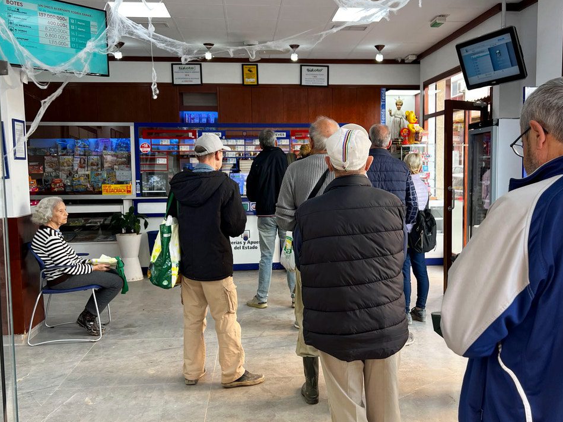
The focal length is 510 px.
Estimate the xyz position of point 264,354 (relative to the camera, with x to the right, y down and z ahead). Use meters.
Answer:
(-0.12, 1.08, 3.89)

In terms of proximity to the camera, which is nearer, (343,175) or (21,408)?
(343,175)

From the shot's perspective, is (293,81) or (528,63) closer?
(528,63)

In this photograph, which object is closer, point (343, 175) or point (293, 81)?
point (343, 175)

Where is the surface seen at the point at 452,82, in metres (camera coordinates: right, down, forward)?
(2.56, -1.92, 7.50)

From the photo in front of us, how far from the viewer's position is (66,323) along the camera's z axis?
4894 mm

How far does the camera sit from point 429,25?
640 cm

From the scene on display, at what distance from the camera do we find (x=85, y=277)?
4422 mm

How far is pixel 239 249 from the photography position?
6842 millimetres

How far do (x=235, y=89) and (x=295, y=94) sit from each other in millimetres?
987

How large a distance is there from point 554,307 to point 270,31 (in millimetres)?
6403

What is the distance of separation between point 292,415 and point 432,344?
1.53 metres

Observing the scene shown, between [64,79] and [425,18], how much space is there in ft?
16.7

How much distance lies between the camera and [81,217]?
283 inches

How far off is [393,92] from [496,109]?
140 inches

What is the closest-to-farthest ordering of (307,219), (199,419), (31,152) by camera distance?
(307,219) < (199,419) < (31,152)

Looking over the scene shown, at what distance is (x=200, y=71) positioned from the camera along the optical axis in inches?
332

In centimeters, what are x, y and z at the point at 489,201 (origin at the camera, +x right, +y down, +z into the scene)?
(231, -10, 555)

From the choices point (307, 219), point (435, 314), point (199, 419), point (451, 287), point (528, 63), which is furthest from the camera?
point (528, 63)

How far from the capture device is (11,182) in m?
4.33

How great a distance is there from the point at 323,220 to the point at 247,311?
3.24 metres

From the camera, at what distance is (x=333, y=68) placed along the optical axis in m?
8.61

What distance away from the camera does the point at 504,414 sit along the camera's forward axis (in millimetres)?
1174
